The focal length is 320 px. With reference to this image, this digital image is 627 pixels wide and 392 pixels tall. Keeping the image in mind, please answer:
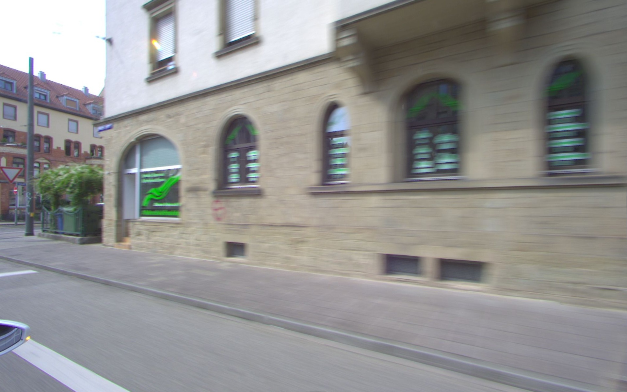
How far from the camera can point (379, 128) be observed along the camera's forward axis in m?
6.32

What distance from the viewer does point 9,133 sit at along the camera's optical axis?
1612 inches

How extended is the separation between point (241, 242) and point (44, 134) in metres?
48.9

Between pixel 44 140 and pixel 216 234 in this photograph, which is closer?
pixel 216 234

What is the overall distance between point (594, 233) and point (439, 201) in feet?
7.03

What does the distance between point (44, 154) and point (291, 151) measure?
49.5 m

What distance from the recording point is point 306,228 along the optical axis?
716cm

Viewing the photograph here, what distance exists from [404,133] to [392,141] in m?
0.30

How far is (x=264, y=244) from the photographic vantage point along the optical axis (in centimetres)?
778

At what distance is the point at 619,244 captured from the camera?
173 inches

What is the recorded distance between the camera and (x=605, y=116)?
4.56 meters

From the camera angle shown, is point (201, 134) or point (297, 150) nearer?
point (297, 150)

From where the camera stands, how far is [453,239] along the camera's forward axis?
553 centimetres

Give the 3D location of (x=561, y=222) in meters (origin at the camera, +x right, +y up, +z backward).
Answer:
(3.69, -0.29, -4.78)

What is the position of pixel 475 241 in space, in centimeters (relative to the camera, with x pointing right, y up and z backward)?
(269, -64, -535)

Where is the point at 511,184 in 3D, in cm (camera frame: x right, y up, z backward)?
(312, 26, -506)

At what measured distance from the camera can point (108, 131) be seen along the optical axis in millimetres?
11911

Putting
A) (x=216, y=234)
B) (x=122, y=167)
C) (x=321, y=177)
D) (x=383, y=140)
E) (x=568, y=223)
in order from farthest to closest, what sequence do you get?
(x=122, y=167) > (x=216, y=234) > (x=321, y=177) > (x=383, y=140) > (x=568, y=223)

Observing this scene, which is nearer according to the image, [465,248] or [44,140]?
[465,248]

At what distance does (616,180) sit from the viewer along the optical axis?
14.5ft

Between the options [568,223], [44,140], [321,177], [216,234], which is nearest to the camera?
[568,223]

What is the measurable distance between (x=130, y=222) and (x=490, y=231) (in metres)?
10.9

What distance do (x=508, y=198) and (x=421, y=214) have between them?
4.53ft
